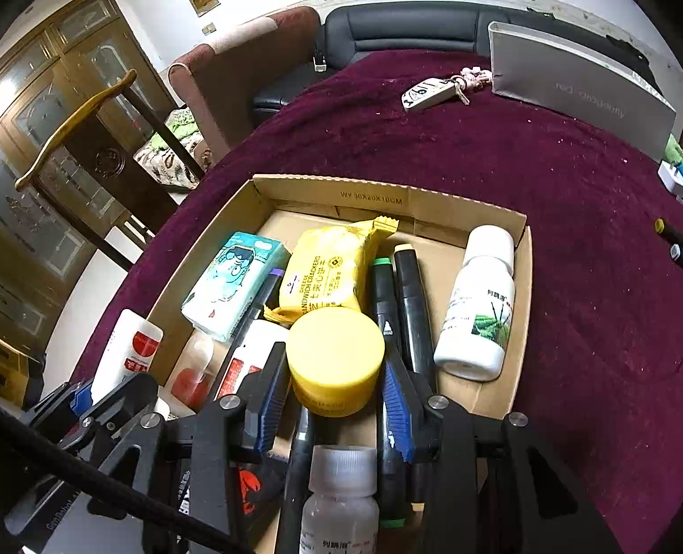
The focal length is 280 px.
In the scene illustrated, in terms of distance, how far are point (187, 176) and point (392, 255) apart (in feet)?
5.592

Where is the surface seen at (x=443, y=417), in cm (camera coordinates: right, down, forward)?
(3.0, 4.1, 6.9)

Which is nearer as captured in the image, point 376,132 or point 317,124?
point 376,132

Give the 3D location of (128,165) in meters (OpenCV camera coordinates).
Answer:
(-0.569, -0.304, 0.527)

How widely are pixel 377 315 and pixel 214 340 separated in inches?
4.36

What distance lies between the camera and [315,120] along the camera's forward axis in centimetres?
29.0

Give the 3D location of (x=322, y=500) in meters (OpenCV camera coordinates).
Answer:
(-0.007, 0.090, 0.083)

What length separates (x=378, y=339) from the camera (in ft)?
0.351

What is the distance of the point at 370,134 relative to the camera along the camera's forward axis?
25.7cm

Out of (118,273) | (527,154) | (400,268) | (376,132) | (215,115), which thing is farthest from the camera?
(118,273)

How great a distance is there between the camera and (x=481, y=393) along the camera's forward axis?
0.378ft

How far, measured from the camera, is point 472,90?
0.896 feet

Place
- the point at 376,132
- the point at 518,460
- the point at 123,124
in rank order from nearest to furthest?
the point at 518,460 < the point at 376,132 < the point at 123,124

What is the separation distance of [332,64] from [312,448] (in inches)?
61.11

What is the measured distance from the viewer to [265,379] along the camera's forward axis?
0.088m

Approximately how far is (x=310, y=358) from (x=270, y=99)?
125.4 cm

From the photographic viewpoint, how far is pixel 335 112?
0.958 feet

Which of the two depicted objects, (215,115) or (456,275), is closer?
(456,275)

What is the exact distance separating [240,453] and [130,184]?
2.577 ft

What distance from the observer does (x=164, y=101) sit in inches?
80.88

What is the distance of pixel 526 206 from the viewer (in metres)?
0.172

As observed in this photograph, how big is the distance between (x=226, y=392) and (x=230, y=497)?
79 mm

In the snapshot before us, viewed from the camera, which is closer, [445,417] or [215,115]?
[445,417]
